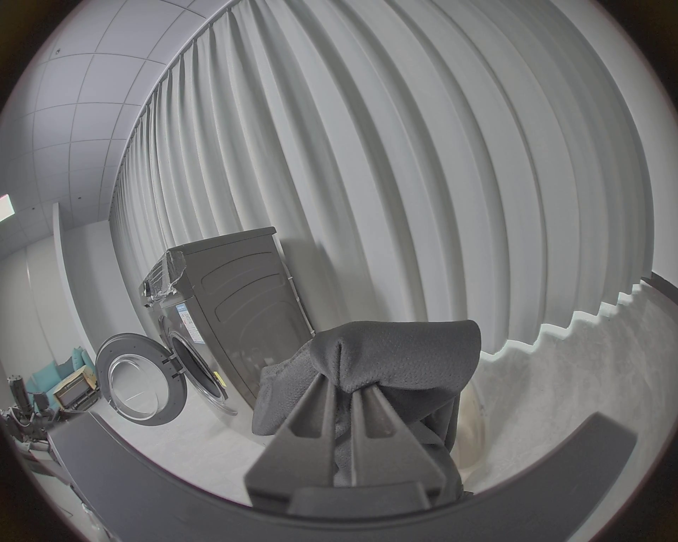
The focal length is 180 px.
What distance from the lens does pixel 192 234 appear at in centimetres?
107.0

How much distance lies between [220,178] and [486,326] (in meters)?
1.564

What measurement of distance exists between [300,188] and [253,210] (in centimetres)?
28.8

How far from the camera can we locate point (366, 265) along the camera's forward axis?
82.4 centimetres

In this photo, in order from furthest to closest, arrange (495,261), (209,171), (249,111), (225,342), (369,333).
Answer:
(209,171) > (249,111) > (495,261) > (225,342) > (369,333)

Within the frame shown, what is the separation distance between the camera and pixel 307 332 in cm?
74.0

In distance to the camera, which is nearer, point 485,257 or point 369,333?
point 369,333

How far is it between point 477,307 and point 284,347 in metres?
0.779

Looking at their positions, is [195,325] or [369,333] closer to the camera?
[369,333]

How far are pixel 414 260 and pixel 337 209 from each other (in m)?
0.385

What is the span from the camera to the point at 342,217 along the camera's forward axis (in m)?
0.759

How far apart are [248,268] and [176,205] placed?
113.5 cm

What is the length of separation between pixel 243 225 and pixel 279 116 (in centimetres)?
56.8

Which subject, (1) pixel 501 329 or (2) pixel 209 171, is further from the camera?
(2) pixel 209 171

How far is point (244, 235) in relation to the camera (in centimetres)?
55.3

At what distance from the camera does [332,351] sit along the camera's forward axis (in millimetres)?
76

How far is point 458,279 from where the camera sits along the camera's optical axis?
2.132ft

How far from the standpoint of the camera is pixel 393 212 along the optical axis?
0.661 metres

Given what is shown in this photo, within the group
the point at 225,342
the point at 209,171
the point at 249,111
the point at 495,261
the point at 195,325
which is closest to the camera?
the point at 195,325

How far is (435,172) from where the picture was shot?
1.855 ft

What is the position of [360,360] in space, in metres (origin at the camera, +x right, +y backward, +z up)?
(0.009, -0.073, -0.038)

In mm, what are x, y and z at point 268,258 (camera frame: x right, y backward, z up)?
(-255, -631, 44)

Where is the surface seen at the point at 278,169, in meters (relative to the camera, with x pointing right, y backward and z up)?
(-0.284, -0.766, 0.471)
